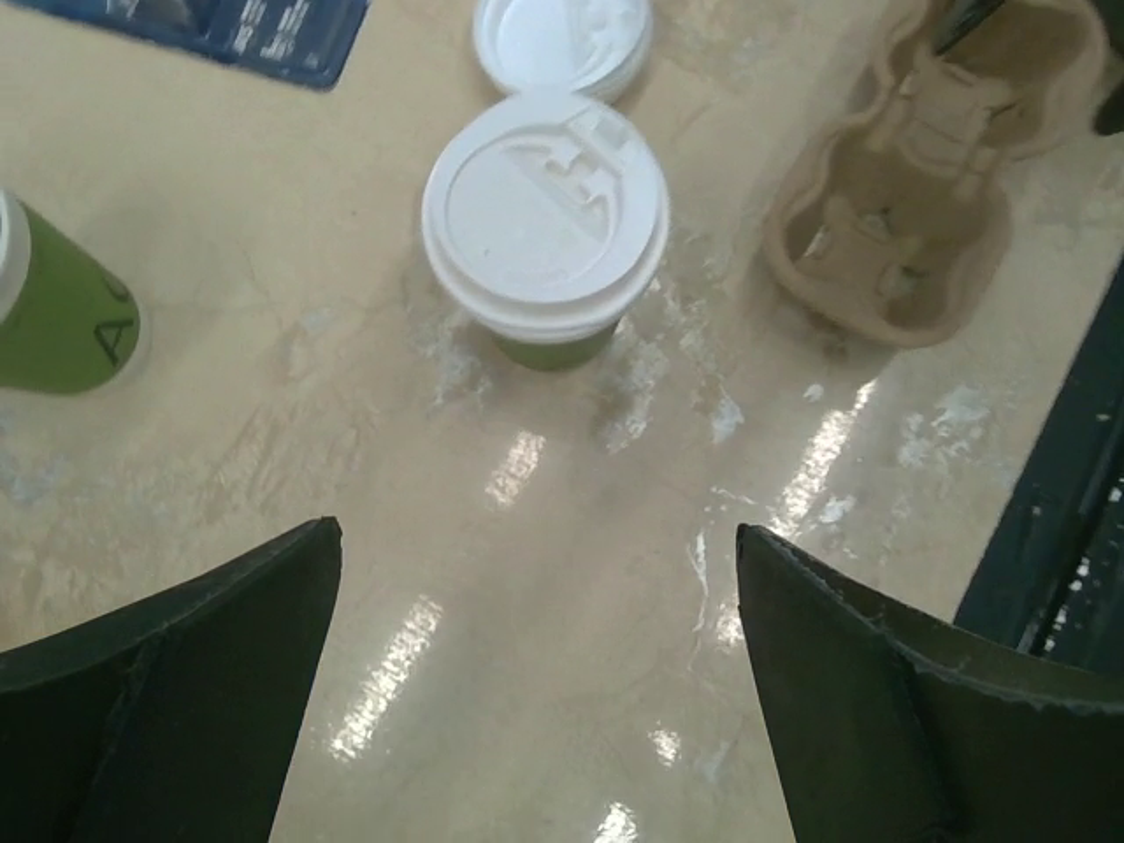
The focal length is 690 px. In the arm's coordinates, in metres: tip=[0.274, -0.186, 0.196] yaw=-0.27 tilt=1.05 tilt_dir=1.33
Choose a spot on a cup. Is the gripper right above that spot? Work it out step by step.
Cup: pixel (72, 324)
Where the gripper would land: (568, 556)
Offset right in the image ≈ -0.207 m
Offset up in the image ≈ 0.093 m
Image right, in the arm's axes = (cos(yaw), sin(yaw)) = (cos(-0.27), sin(-0.27)) = (0.964, -0.267)
Image up, in the arm's axes = (-sin(yaw), cos(yaw)) = (0.267, 0.964)
Move = offset right × image right + offset up × image up = -0.207 × (0.964, -0.267) + 0.093 × (0.267, 0.964) = (-0.175, 0.145) m
New position = tip + move = (0.274, -0.186) + (-0.175, 0.145) = (0.099, -0.041) m
Distance to move = √((-0.175)² + 0.145²) = 0.227 m
Lined up (within 0.02 m)? 0.227 ≥ 0.02, so no
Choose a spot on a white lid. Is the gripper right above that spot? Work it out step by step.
White lid: pixel (587, 48)
Where the gripper would land: (568, 556)
Offset right in the image ≈ 0.010 m
Offset up in the image ≈ 0.258 m
Image right, in the arm's axes = (cos(yaw), sin(yaw)) = (cos(-0.27), sin(-0.27)) = (0.964, -0.267)
Image up, in the arm's axes = (-sin(yaw), cos(yaw)) = (0.267, 0.964)
Move = offset right × image right + offset up × image up = 0.010 × (0.964, -0.267) + 0.258 × (0.267, 0.964) = (0.079, 0.246) m
New position = tip + move = (0.274, -0.186) + (0.079, 0.246) = (0.353, 0.060) m
Distance to move = √(0.079² + 0.246²) = 0.258 m
Lined up (within 0.02 m)? 0.258 ≥ 0.02, so no
